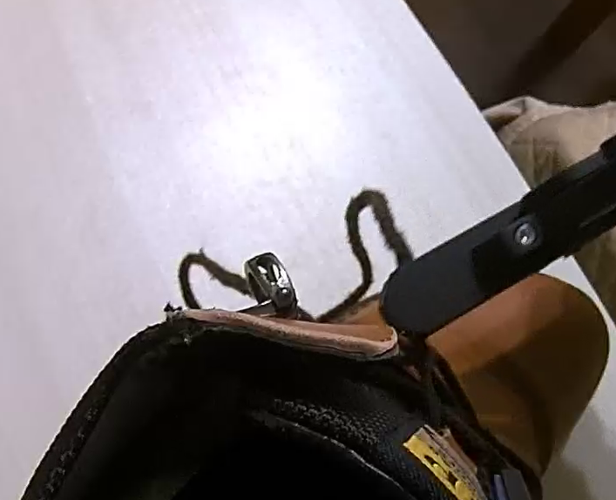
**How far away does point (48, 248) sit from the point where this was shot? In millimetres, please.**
around 296 millimetres

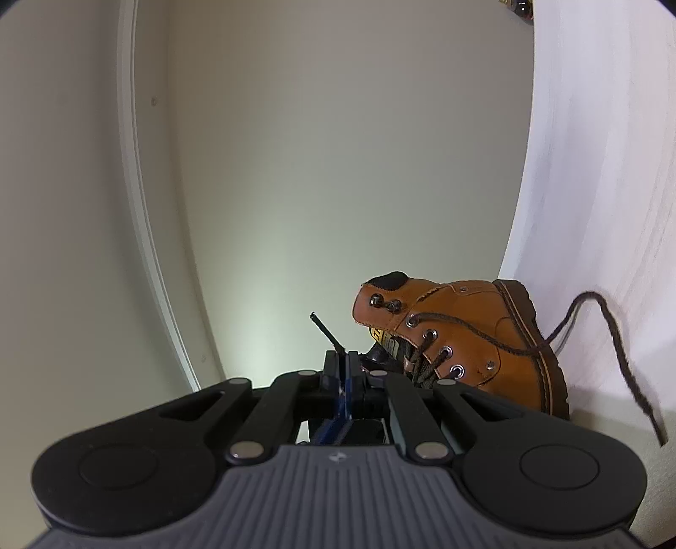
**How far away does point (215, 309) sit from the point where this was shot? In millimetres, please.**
around 2624 millimetres

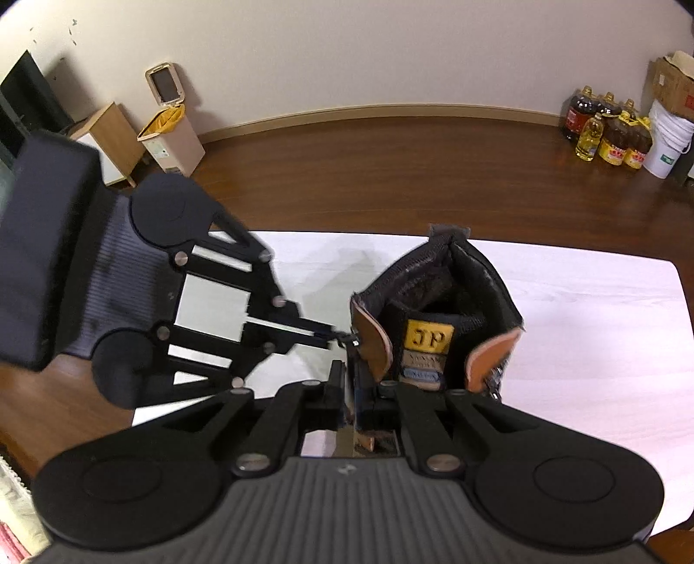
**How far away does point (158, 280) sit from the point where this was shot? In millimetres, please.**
around 158 millimetres

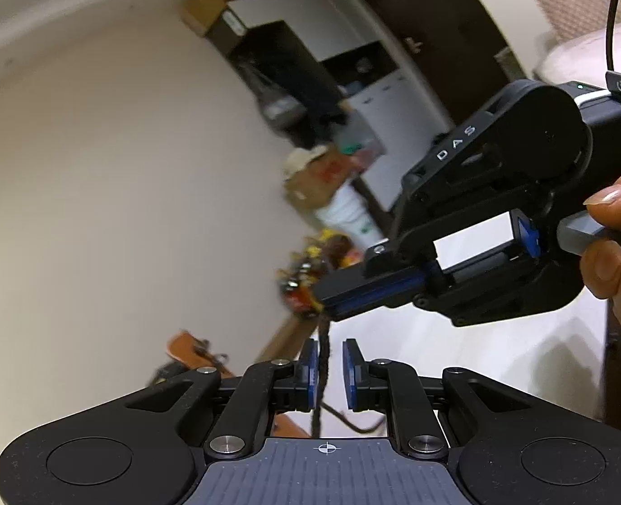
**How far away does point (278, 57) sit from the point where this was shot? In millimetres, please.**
around 2336 millimetres

